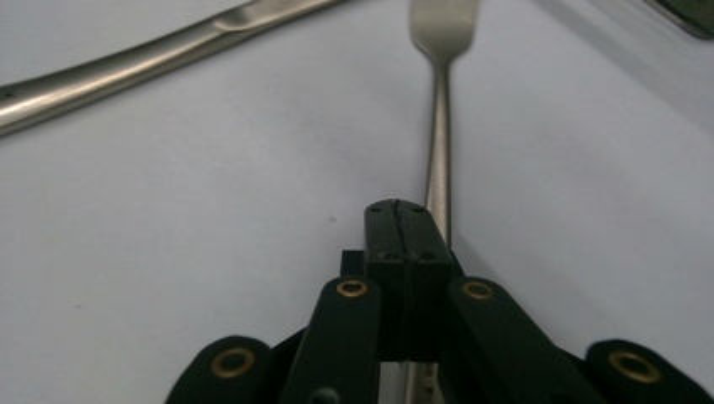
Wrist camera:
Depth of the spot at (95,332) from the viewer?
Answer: It's about 103 mm away.
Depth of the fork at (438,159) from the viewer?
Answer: It's about 117 mm away.
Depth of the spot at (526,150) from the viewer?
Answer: It's about 118 mm away.
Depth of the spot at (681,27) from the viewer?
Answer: It's about 131 mm away.
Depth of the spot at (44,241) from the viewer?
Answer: It's about 109 mm away.
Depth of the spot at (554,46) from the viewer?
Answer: It's about 128 mm away.
